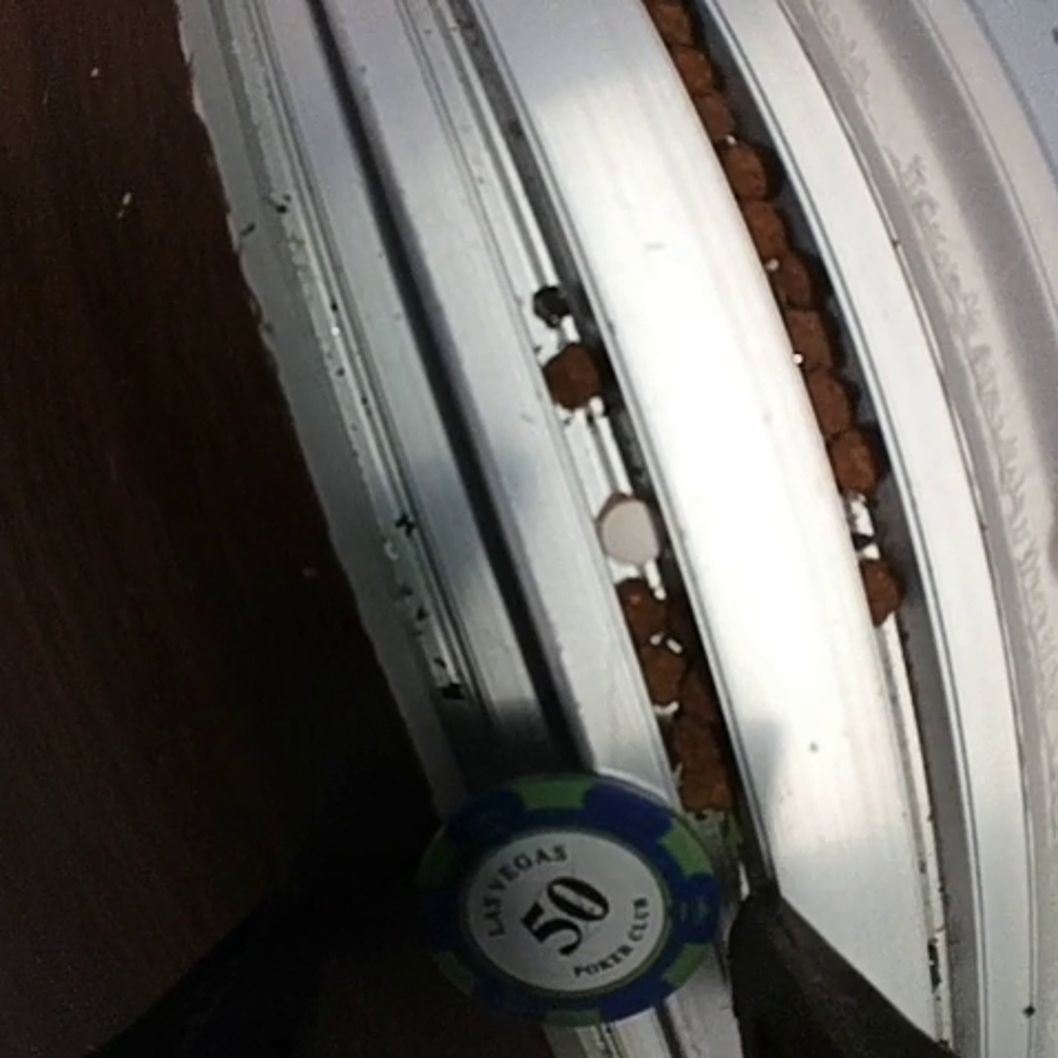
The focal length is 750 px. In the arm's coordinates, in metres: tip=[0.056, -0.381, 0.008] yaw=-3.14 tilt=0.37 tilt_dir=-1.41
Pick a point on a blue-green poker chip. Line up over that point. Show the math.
Blue-green poker chip: pixel (569, 890)
Going straight down, the gripper lands at: (526, 934)
Offset right in the image ≈ 0.006 m
Offset up in the image ≈ 0.008 m
Image right, in the arm's axes = (cos(yaw), sin(yaw)) = (cos(-3.14), sin(-3.14)) = (-1.000, -0.002)
Image up, in the arm's axes = (-sin(yaw), cos(yaw)) = (0.002, -1.000)
Move = offset right × image right + offset up × image up = 0.006 × (-1.000, -0.002) + 0.008 × (0.002, -1.000) = (-0.006, -0.008) m
Goal = tip + move = (0.056, -0.381) + (-0.006, -0.008) = (0.050, -0.389) m
Distance to move = √((-0.006)² + (-0.008)²) = 0.010 m
Lined up before the move (within 0.02 m)? 0.010 < 0.02, so yes
